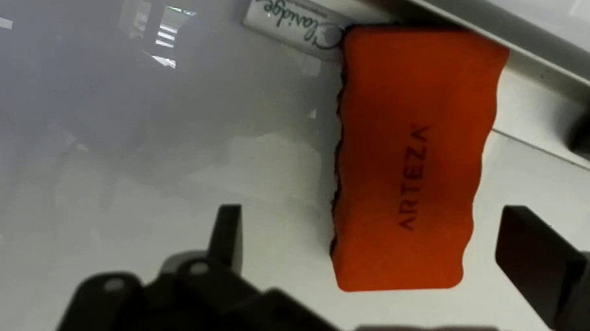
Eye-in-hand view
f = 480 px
Where in the image do you see the orange duster, and how far from the camera (in meters)?
column 418, row 96, 0.17 m
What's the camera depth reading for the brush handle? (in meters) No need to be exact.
I don't see any brush handle in this image.
I need the actual distance from the spot at column 24, row 35 to the spot at column 232, row 120, not the on-screen one. (in meters) No need to be exact.
The vector from the spot at column 24, row 35 to the spot at column 232, row 120 has a length of 0.08 m.
How far off is the spot at column 546, row 212 from whoever took this picture? (in meters) No need to be exact.
The distance from the camera to the spot at column 546, row 212 is 0.24 m.
